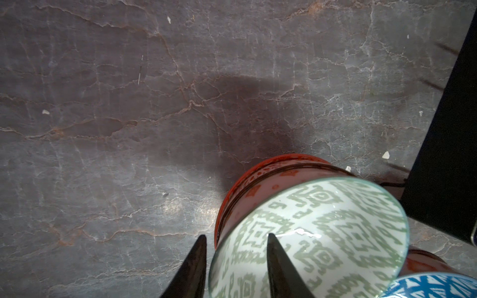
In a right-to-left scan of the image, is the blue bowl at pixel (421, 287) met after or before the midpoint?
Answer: Before
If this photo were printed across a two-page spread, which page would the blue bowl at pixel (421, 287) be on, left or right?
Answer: Right
